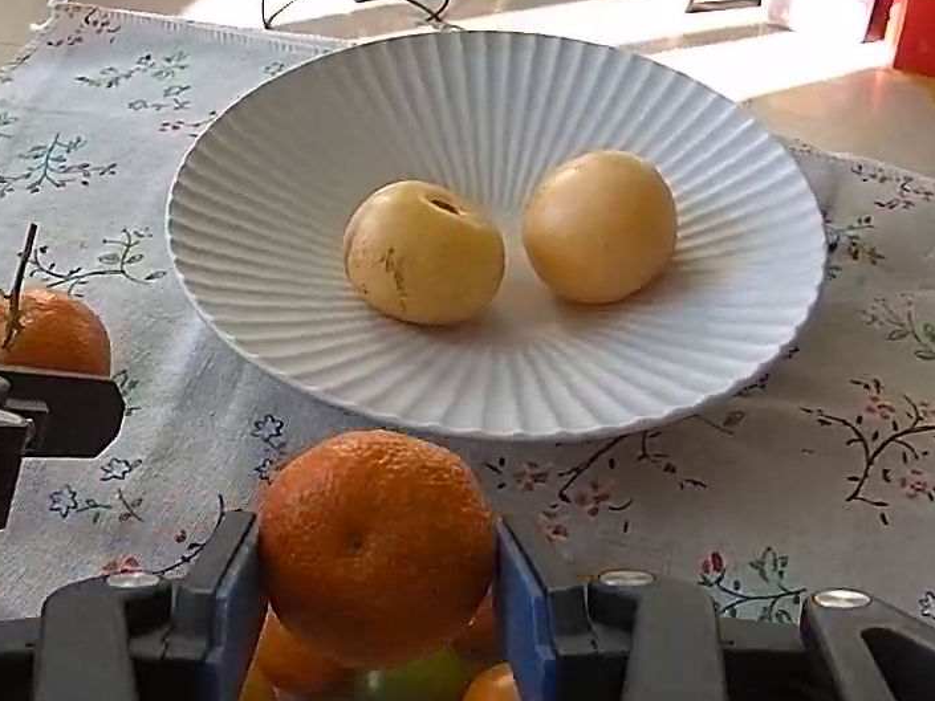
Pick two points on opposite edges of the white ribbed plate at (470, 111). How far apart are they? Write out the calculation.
Actual size ≈ 20.4 cm
Edges: (169, 236), (824, 236)
Size in pixels = 824 - 169 = 655 px
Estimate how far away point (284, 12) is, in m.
1.203
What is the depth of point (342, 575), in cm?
11.8
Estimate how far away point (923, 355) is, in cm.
29.8
